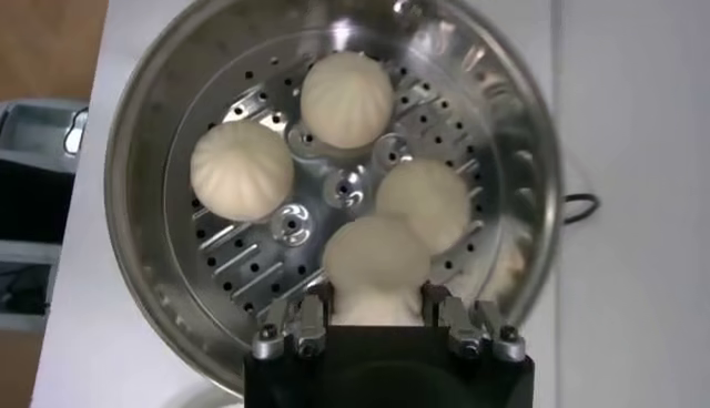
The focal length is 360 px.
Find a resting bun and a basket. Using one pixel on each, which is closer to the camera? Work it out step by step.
Resting bun: pixel (423, 204), depth ≈ 26.2 cm
Basket: pixel (239, 261), depth ≈ 29.0 cm
Comparison: 26.2 < 29.0
Closer: resting bun
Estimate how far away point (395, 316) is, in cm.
22.0
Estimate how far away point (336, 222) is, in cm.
30.2
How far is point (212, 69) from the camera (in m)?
0.294
